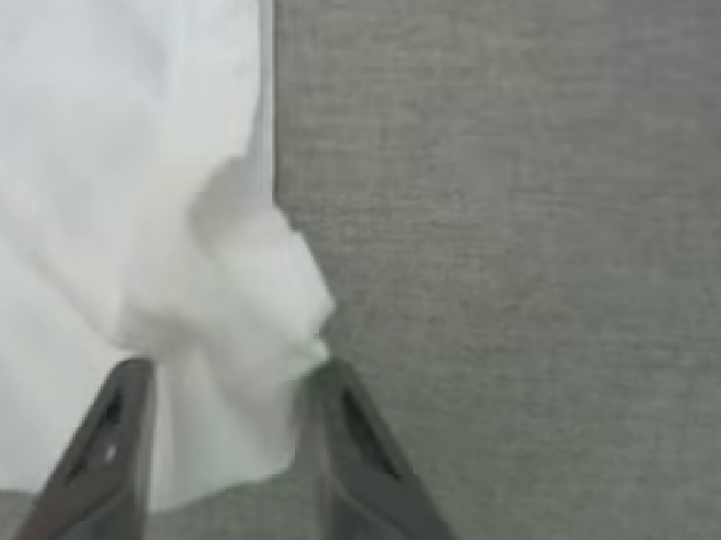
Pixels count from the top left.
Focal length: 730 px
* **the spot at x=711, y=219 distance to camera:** 15 cm
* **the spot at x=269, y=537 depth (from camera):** 14 cm
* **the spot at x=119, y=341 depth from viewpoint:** 14 cm
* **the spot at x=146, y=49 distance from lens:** 15 cm
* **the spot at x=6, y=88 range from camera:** 15 cm
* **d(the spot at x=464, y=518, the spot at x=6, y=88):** 13 cm
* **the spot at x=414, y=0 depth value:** 16 cm
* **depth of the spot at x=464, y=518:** 14 cm
